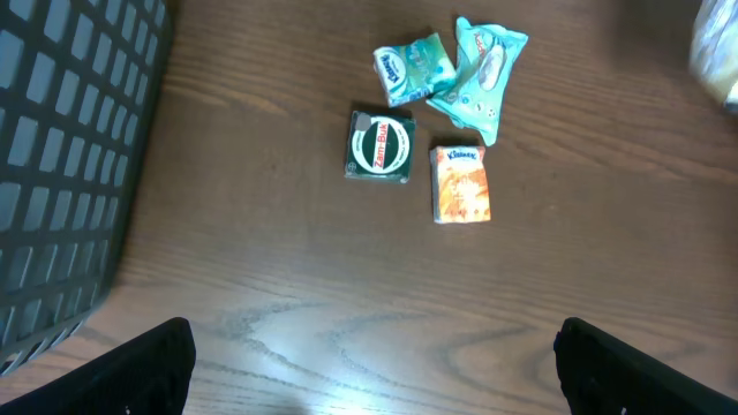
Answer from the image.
how wide would u say the orange pack seen at (459,176) is
I need it in inches.
approx. 2.1 inches
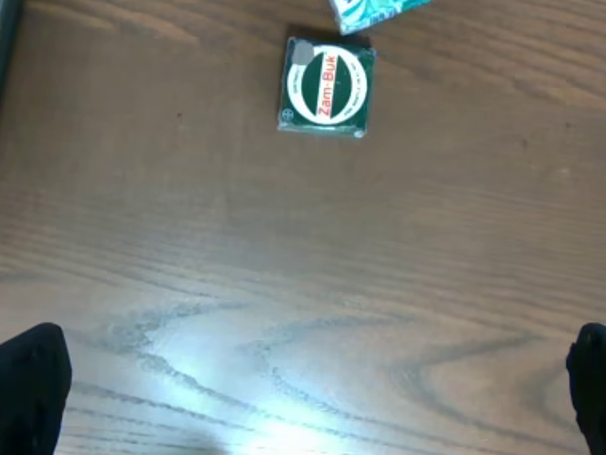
how wide would u say the small green box seen at (330,67) is
I need it in inches.
approx. 2.4 inches
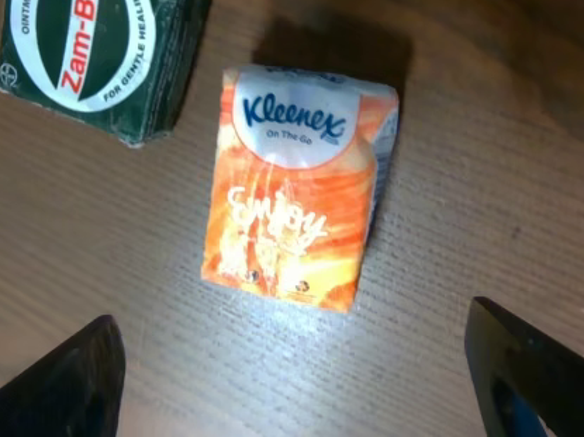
how wide would u say the orange tissue pack seen at (307,121) is
I need it in inches.
approx. 2.0 inches
